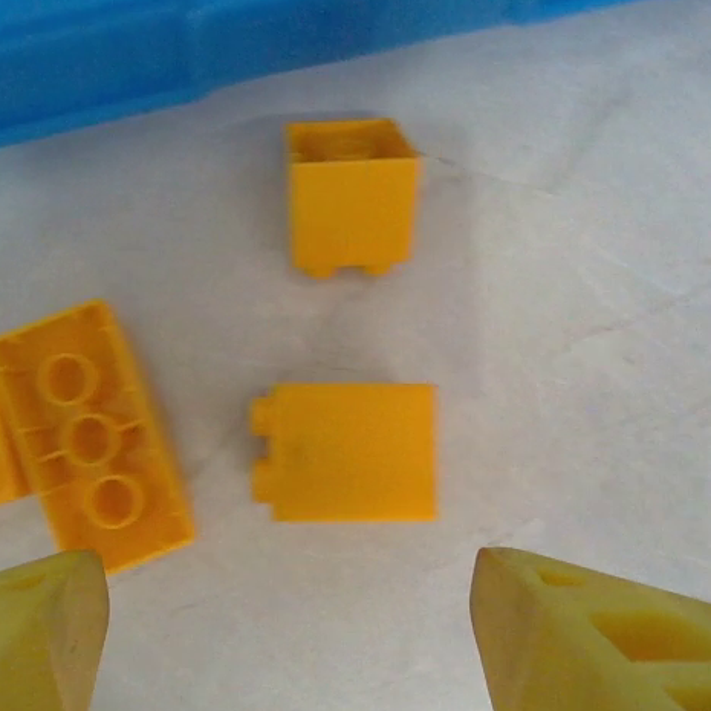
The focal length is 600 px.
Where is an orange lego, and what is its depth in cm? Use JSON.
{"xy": [350, 445], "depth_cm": 13.8}
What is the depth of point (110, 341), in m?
0.15
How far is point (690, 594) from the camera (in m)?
0.17
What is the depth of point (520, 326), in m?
0.17
